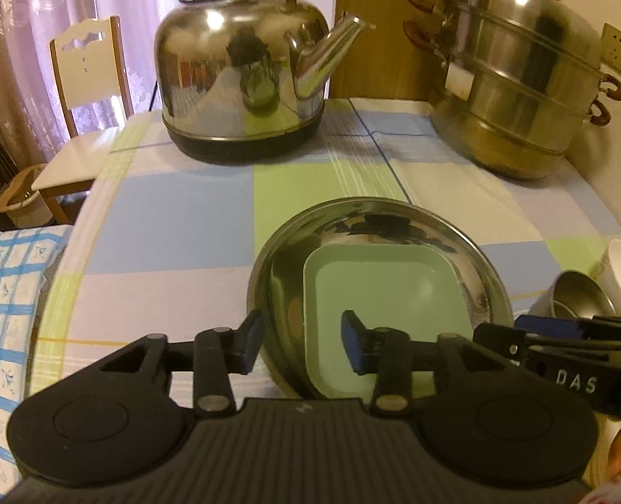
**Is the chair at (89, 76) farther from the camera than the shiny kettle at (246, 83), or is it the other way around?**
The chair is the more distant one.

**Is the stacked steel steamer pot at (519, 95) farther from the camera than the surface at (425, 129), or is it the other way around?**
The surface at (425, 129) is the more distant one.

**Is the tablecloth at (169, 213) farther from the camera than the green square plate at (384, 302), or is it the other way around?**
The tablecloth is the more distant one.

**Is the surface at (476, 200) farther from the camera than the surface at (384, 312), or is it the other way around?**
The surface at (476, 200) is the more distant one.

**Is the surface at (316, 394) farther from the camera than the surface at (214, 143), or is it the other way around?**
The surface at (214, 143) is the more distant one.

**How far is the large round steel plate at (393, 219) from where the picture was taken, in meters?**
I'd say 0.269 metres.

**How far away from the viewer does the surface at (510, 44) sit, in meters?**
Around 0.231 metres.

